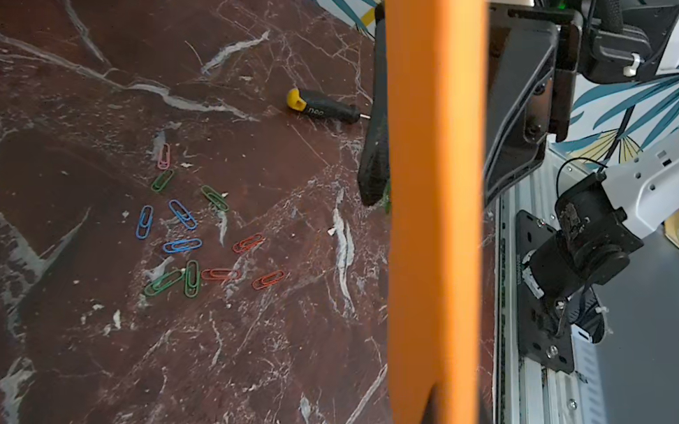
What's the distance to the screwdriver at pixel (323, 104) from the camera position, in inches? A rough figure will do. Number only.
22
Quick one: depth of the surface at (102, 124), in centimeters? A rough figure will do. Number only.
45
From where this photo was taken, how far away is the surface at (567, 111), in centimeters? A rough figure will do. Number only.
22
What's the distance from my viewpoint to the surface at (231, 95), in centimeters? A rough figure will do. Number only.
53
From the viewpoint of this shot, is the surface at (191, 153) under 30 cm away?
No.
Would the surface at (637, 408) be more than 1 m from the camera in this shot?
No.
